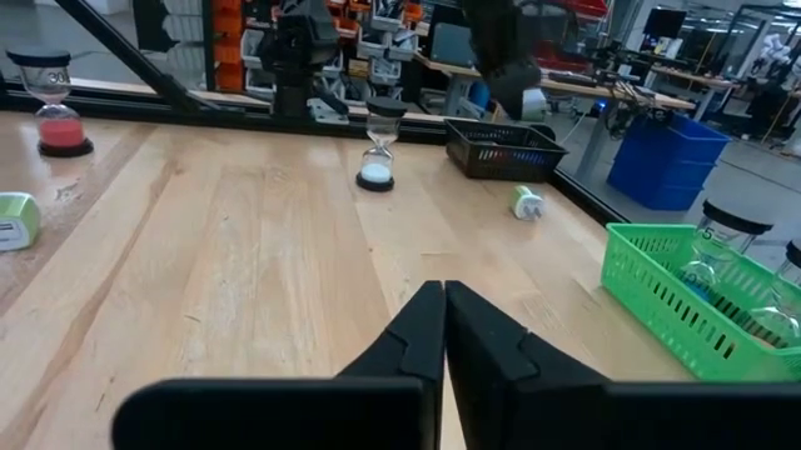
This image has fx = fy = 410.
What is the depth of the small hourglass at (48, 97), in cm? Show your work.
Real size ≈ 10.2 cm
Endpoints: (36, 48), (63, 157)
Size in pixels = √((63 - 36)² + (157 - 48)²) = 112 px
Depth = focal length × real size / size in pixels = 410 × 10.2 / 112 = 37.3 cm
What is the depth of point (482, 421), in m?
0.071
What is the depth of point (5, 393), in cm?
19.9
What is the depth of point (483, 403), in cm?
7.0
